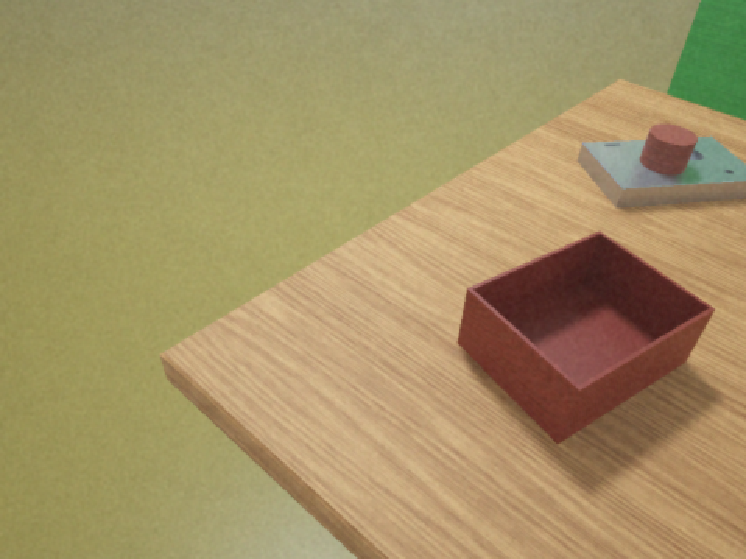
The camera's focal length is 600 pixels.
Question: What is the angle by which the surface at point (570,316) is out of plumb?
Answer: around 90°

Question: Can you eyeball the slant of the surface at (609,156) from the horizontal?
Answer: around 0°

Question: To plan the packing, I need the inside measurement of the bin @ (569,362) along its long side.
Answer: around 13 cm

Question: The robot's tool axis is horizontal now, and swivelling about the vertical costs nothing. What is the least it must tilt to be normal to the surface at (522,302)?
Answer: around 1°

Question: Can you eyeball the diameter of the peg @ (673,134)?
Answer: around 5 cm

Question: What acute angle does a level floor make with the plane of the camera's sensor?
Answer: around 49°

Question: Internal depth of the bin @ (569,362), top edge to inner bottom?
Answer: around 5 cm

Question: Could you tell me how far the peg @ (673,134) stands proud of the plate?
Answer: around 3 cm

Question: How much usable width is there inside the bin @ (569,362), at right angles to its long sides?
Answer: around 10 cm

